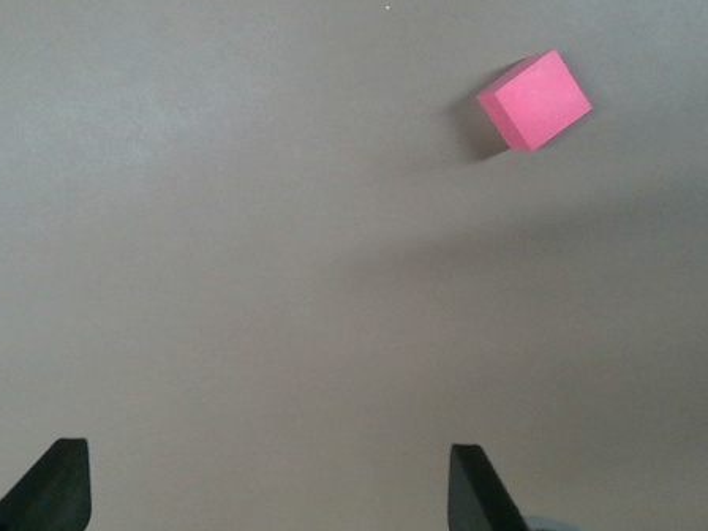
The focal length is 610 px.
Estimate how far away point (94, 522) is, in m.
0.66
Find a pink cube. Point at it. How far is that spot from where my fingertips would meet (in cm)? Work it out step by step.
Where the fingertips would meet: pixel (269, 478), depth ≈ 16.4 cm
Pink cube: pixel (536, 98), depth ≈ 50.0 cm
Forward = object depth - fingertip depth = 50.0 - 16.4 = 33.6 cm
Right of the fingertips ≈ 19.7 cm
Down from the fingertips ≈ -18.4 cm
Total distance = sqrt(forward^2 + right^2 + down^2) = sqrt(33.6^2 + 19.7^2 + (-18.4)^2) = 43.1 cm
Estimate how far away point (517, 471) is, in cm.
63.5
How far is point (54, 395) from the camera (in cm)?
63.4
